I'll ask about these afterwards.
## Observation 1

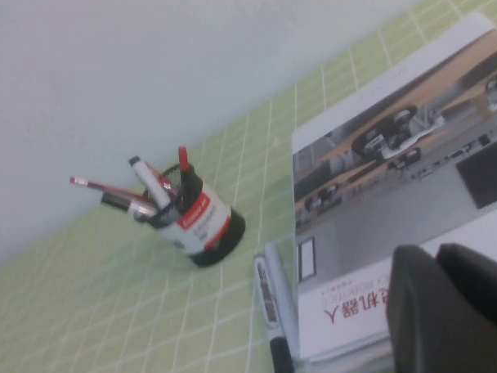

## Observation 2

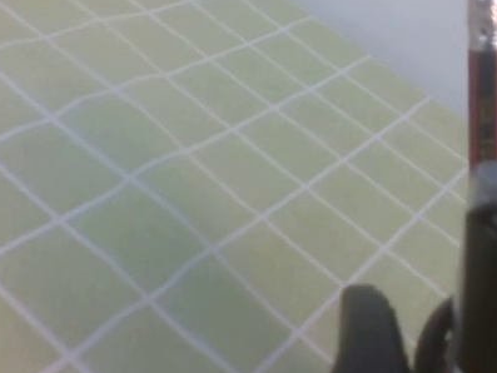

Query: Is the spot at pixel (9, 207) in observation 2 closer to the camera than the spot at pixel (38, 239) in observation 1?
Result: yes
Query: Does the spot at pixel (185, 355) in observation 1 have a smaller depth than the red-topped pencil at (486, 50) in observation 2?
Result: no
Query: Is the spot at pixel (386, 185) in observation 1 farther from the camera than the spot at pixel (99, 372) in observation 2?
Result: yes
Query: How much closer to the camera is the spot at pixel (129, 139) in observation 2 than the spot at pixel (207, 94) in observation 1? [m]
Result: 0.456 m
